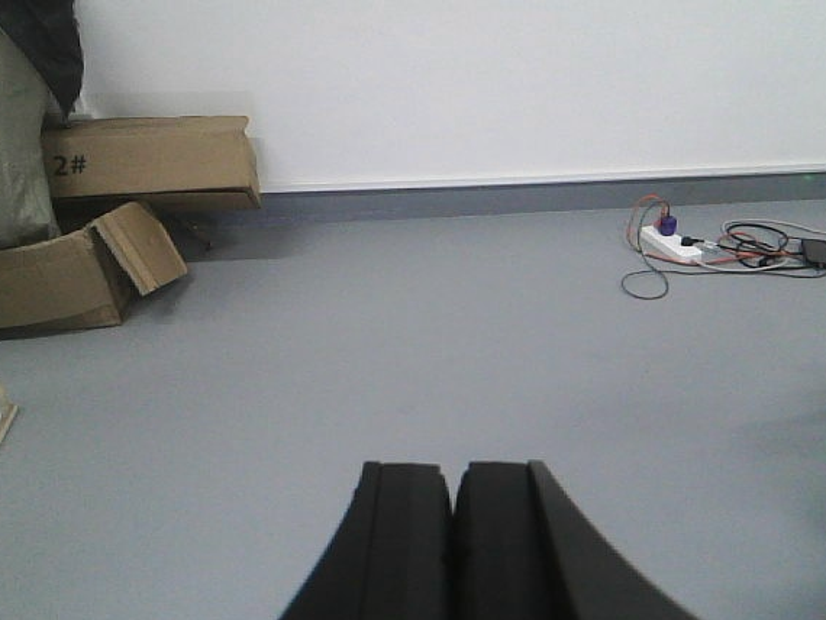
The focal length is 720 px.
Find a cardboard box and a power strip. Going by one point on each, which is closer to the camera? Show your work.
Cardboard box: pixel (71, 281), depth ≈ 170.3 cm
Power strip: pixel (671, 246), depth ≈ 217.6 cm
Depths: 170.3 < 217.6
Closer: cardboard box
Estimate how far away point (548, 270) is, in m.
2.10
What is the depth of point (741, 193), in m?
2.50
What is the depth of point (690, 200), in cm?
248.6
